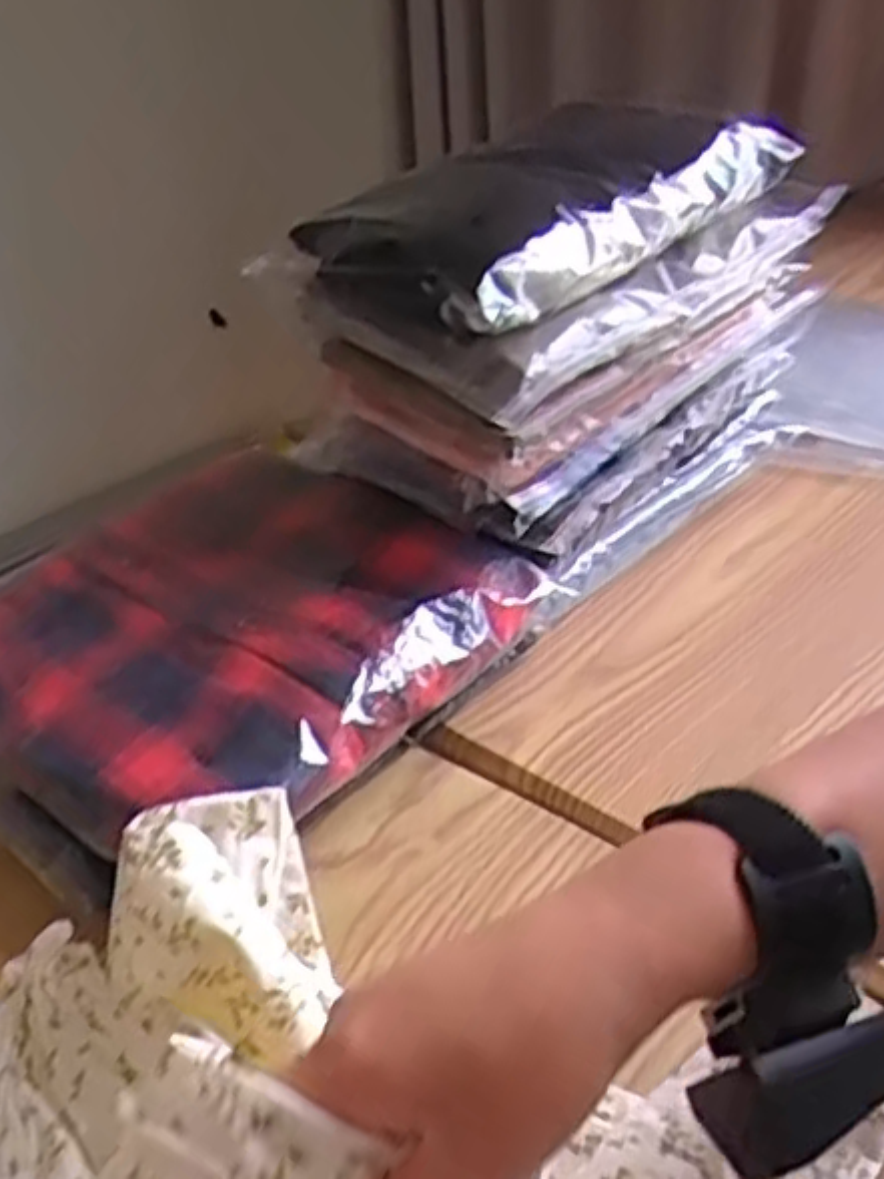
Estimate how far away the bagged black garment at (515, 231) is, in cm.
64.1
